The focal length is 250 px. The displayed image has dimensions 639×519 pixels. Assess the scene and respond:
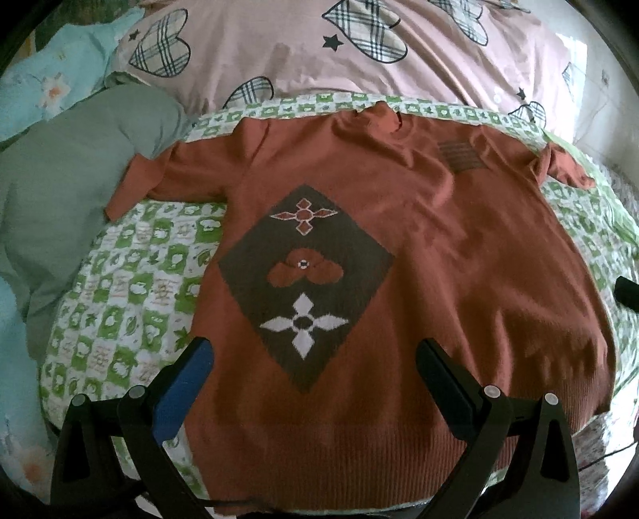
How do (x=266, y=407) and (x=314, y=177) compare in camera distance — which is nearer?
(x=266, y=407)

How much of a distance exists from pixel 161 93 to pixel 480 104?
83.0 cm

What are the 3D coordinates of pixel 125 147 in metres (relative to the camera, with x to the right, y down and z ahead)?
(-0.361, -0.232, 0.326)

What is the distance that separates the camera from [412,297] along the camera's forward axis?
0.663ft

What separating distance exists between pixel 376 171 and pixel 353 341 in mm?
245

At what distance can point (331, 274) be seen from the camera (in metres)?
0.228

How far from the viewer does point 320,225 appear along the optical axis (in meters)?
0.267

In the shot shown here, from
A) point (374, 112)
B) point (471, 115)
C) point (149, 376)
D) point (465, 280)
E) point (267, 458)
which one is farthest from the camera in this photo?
point (471, 115)

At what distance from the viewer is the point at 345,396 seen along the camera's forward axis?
16.0cm

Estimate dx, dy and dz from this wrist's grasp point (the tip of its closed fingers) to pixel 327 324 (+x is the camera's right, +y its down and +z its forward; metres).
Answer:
(0.011, 0.011, 0.067)

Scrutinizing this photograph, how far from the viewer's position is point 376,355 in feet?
0.583

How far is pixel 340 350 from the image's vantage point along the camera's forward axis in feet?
0.599

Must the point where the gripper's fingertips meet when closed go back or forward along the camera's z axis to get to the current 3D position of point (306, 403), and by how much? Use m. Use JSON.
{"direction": "forward", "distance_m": 0.028}

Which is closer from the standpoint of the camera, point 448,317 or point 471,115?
point 448,317

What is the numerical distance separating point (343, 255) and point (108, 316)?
28.5 cm

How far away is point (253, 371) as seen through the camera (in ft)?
0.570

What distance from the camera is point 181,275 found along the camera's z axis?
24.6cm

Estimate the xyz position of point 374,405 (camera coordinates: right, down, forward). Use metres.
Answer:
(0.043, 0.098, 0.153)

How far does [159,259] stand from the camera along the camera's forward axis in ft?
0.861

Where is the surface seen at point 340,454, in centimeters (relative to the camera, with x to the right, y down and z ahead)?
(1.8, 12.7, 13.4)

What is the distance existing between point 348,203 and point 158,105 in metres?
0.513

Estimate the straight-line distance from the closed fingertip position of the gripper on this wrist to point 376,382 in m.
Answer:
0.075

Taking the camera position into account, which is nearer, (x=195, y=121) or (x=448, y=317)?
(x=448, y=317)

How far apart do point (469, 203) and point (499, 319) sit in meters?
0.182

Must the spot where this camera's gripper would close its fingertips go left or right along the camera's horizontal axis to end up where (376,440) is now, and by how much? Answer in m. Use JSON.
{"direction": "right", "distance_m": 0.044}

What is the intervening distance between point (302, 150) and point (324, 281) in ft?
0.785

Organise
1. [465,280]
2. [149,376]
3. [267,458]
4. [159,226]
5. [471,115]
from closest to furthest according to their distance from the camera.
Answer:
[267,458]
[149,376]
[465,280]
[159,226]
[471,115]
